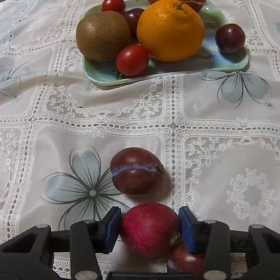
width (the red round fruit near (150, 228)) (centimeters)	3
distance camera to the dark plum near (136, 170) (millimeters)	154
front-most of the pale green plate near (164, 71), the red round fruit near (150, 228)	red round fruit
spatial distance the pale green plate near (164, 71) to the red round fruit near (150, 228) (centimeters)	16
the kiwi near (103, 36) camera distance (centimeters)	19
